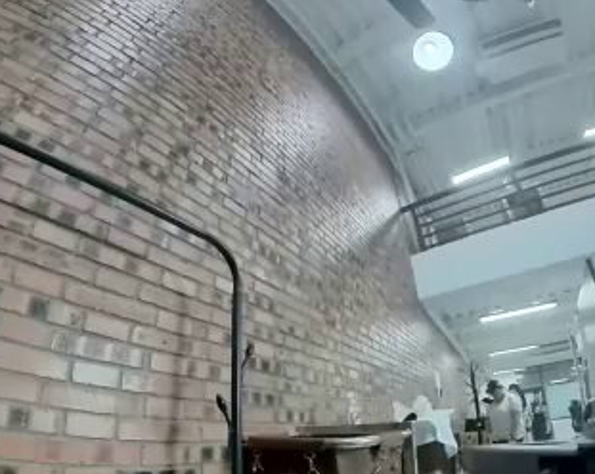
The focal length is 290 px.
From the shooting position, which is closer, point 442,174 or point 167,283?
point 167,283

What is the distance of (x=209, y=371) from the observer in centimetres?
77.7

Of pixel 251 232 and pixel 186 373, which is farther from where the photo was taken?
pixel 251 232

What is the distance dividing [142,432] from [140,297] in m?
0.363

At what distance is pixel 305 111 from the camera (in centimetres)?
250.5

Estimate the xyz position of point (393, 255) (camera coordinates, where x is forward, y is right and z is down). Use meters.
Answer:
(3.086, 1.023, 0.165)

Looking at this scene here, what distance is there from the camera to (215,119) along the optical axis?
1377 millimetres

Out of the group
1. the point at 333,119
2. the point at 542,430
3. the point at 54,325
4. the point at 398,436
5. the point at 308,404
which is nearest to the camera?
the point at 54,325

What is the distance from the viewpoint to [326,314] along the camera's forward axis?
57.98 inches

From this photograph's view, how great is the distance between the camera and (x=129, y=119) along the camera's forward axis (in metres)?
0.956

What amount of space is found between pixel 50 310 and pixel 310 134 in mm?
2173

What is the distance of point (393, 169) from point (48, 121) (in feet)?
17.521

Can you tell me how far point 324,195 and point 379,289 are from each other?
2.913 ft

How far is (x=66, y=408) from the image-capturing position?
17.24 inches

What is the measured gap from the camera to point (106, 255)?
691 mm

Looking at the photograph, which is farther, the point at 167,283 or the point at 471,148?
the point at 471,148

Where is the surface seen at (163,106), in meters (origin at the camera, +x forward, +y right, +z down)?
(1.130, -0.517, -0.551)

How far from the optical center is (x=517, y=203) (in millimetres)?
3688

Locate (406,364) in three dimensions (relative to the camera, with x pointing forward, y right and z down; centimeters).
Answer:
(231.9, 99.7, 108.1)

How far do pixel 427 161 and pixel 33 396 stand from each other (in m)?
6.643

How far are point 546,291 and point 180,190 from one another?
5104 millimetres

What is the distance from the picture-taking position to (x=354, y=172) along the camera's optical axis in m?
2.992

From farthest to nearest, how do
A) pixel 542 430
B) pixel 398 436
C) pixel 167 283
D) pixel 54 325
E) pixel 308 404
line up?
1. pixel 542 430
2. pixel 308 404
3. pixel 167 283
4. pixel 398 436
5. pixel 54 325
